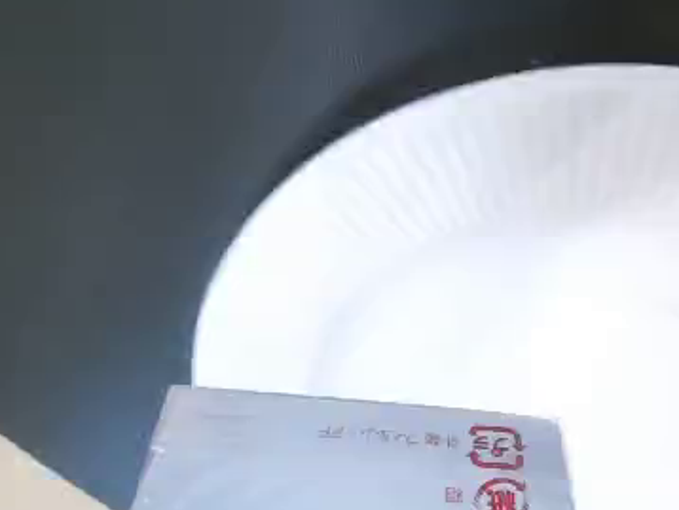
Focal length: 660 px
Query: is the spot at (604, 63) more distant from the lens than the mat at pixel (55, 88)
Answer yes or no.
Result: no
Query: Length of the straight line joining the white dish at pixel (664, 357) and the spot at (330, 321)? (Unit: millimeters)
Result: about 69 millimeters
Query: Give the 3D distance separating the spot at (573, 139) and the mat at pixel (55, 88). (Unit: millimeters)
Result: about 96 millimeters
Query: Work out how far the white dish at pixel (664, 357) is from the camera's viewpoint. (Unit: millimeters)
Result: about 135 millimeters
